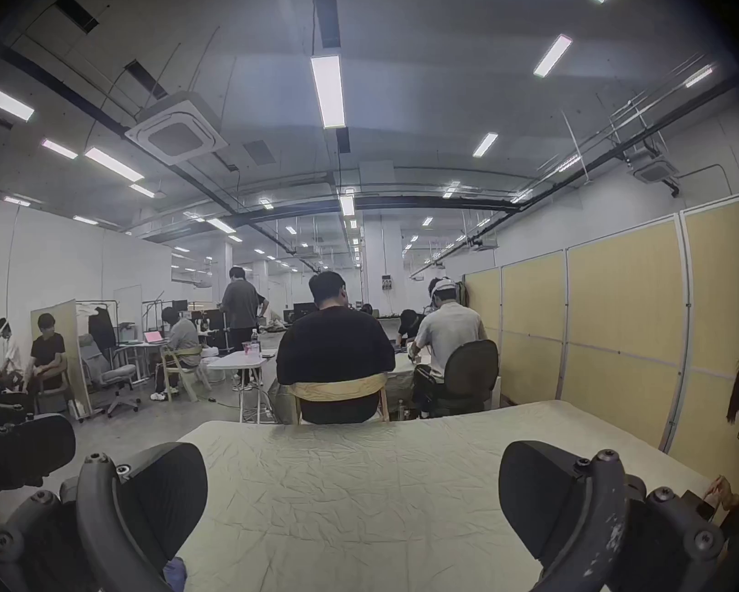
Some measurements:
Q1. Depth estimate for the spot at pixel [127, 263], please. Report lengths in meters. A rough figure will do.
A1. Roughly 4.17 m.

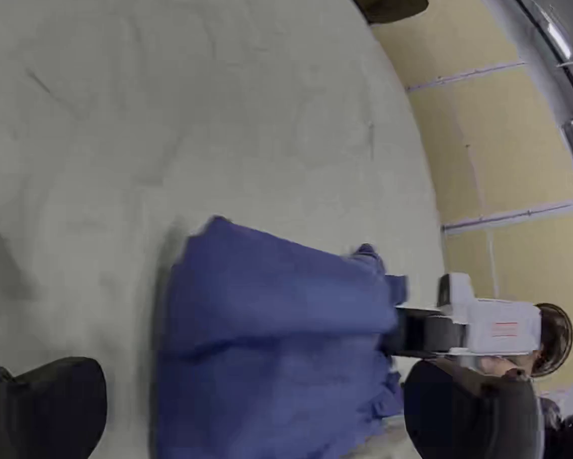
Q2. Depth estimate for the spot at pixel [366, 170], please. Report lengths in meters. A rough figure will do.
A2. Roughly 0.40 m.

